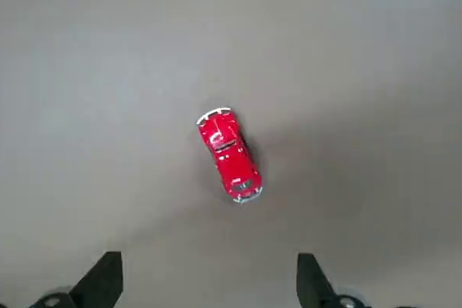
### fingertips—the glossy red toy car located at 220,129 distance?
20.8 cm

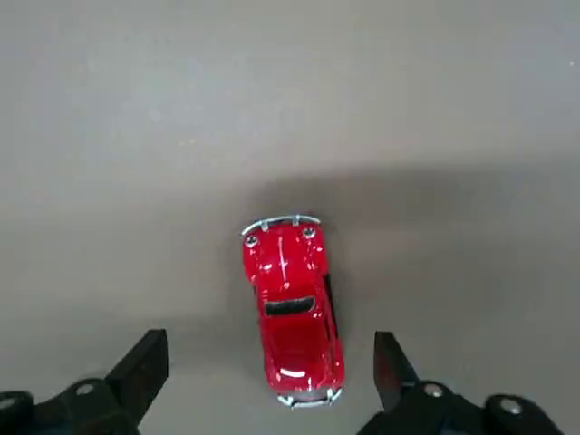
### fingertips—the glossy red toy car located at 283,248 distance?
4.8 cm

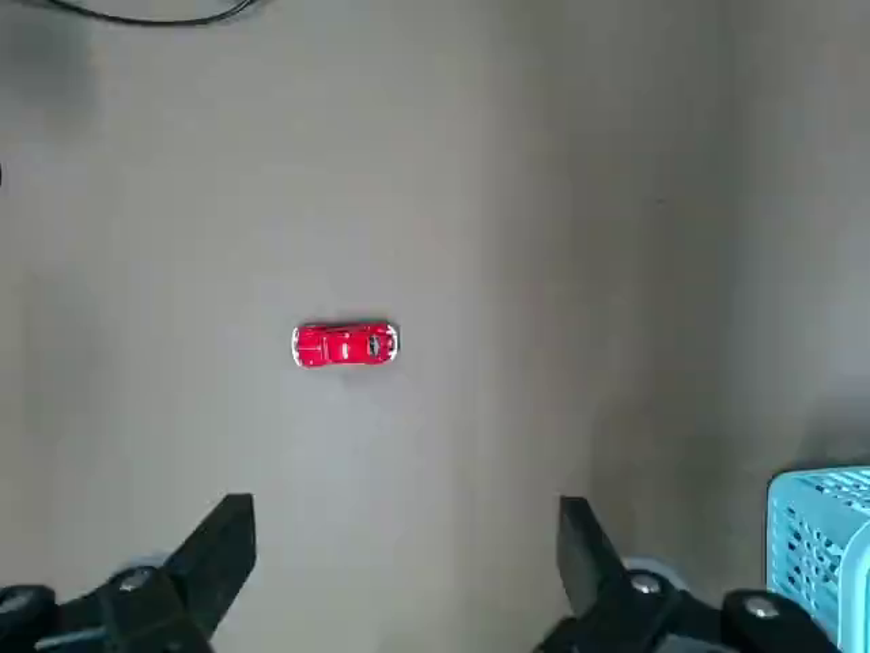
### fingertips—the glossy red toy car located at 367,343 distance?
42.9 cm

